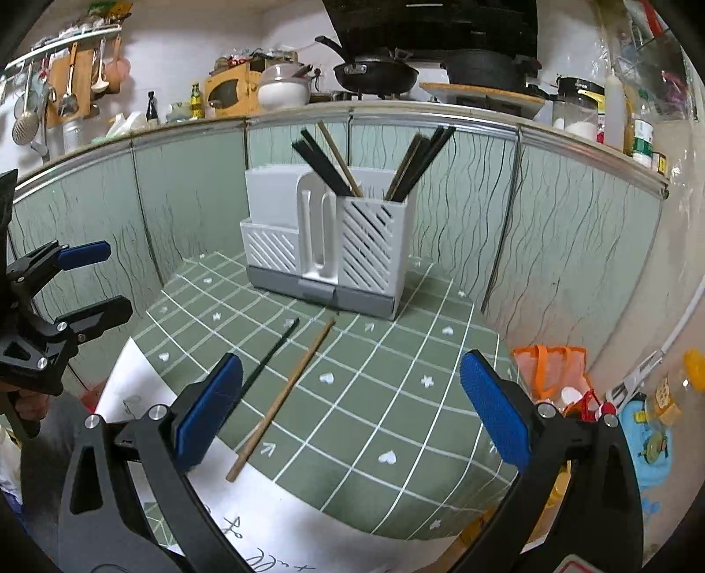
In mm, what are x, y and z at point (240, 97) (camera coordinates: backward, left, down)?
(-974, 508, -858)

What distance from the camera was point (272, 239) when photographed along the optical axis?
1.203 feet

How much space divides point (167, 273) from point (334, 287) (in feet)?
2.367

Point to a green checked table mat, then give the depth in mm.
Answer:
[397,388], 272 mm

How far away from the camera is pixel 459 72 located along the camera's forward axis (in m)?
0.632

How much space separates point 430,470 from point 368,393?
0.105m

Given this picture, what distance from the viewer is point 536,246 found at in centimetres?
54.0

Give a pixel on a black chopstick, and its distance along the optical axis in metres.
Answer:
[268,357], 0.301 metres

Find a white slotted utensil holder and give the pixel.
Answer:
[335,247]

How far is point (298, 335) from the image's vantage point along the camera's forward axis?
1.108 feet

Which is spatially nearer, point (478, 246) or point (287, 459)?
point (287, 459)

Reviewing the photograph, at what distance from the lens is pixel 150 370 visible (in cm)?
26.3

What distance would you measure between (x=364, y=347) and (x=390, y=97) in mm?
972

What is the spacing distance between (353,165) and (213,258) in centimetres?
45.9

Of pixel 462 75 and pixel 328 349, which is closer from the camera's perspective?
pixel 328 349

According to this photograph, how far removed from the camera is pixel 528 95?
21.60 inches

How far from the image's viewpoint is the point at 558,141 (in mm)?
404

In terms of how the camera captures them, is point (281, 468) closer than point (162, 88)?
Yes

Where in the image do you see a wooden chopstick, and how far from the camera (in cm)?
(282, 397), 25.2 cm

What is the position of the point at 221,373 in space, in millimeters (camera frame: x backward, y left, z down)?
(-93, 50, 36)

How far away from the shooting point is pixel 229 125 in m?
0.789

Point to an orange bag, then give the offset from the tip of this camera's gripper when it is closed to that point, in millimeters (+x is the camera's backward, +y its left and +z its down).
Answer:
(551, 370), offset (-369, -490, 181)
